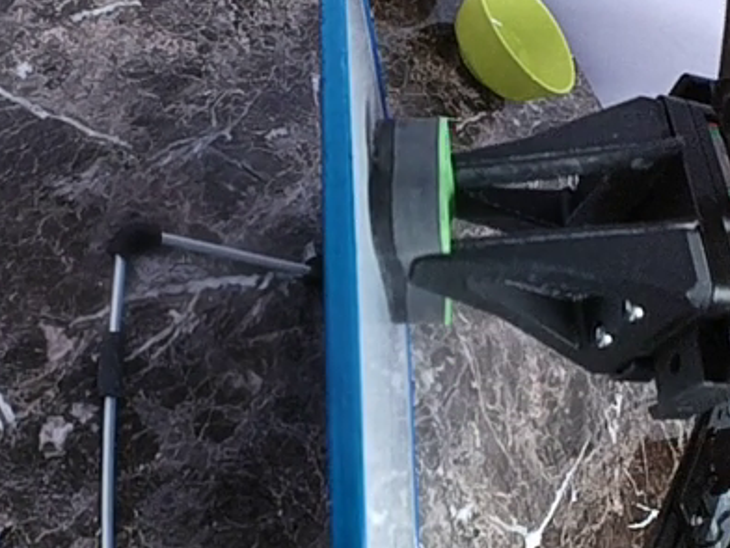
Of the spot at column 308, row 112 and the spot at column 123, row 327, which one is farther from the camera?
=> the spot at column 308, row 112
Which object has the greater depth, the spot at column 108, row 392 or the spot at column 563, row 219?
=> the spot at column 108, row 392
is the spot at column 172, row 185 closer than 10cm to the camera
(Y/N)
=> N
What is the distance between the camera and the spot at column 170, row 166?
=> 28.7cm
From the camera's point of view, is the spot at column 522, row 47 more than 24cm away? (Y/N)
=> Y
